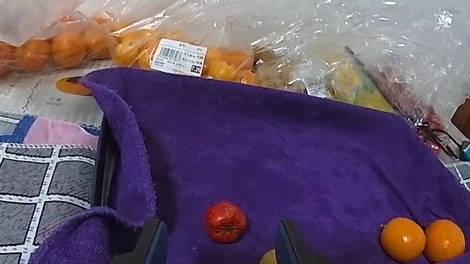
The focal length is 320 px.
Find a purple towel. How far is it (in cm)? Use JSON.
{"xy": [279, 149], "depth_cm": 28.5}
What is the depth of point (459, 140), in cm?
47.2
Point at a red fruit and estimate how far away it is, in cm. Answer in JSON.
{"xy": [225, 221], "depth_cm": 18.2}
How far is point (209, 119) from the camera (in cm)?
28.3
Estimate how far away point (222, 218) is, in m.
0.182
